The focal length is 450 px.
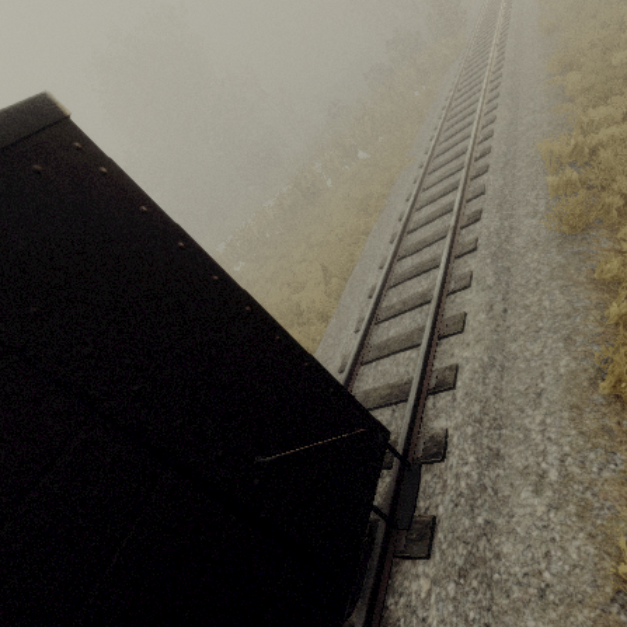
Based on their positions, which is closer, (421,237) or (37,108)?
(37,108)

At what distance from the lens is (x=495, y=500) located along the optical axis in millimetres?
4387

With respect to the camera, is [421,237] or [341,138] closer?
[421,237]

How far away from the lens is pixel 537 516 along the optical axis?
3988 millimetres

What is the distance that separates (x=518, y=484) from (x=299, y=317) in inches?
347

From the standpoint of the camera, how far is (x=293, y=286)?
47.5 feet

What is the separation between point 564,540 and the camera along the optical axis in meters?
3.71

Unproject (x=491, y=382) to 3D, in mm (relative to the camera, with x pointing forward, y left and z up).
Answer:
(5437, -2201, -839)

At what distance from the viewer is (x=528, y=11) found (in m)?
20.1

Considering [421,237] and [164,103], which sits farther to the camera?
[164,103]

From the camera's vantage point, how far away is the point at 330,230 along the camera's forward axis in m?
16.5

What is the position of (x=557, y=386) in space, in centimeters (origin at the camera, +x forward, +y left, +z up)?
(481, -268, -79)

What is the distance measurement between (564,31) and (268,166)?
1212 inches

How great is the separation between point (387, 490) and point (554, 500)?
168 centimetres

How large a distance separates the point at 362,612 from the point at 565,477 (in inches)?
87.9

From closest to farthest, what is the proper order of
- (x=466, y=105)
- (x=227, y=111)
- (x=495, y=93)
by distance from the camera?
(x=495, y=93) < (x=466, y=105) < (x=227, y=111)

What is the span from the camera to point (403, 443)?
17.3 feet

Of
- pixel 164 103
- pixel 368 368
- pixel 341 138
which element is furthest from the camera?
pixel 164 103

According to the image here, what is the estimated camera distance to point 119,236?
2918 millimetres

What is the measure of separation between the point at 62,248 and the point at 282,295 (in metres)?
11.5

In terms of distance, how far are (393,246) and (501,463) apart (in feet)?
20.0

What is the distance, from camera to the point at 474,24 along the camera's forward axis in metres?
27.3

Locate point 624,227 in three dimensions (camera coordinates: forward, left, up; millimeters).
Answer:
(6006, -4342, 1196)
